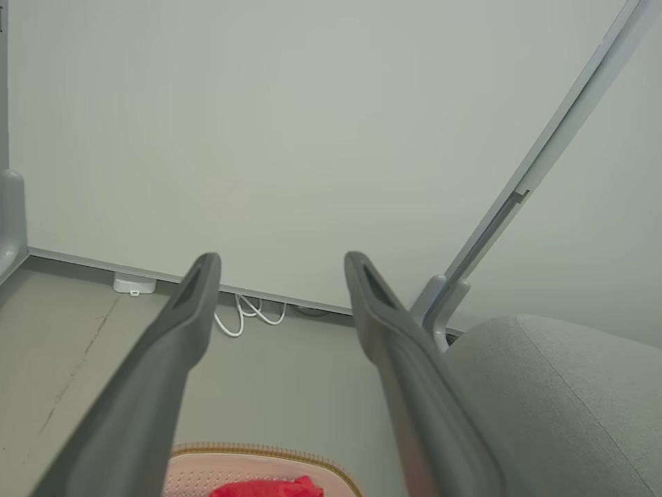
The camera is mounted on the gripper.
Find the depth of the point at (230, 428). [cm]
59.5 centimeters
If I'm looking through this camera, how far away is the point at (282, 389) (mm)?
707 millimeters
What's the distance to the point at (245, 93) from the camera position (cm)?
56.1 centimeters
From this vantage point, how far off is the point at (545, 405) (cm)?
50.5 centimeters
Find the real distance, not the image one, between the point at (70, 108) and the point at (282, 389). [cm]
66.1 centimeters
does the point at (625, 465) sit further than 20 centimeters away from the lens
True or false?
true
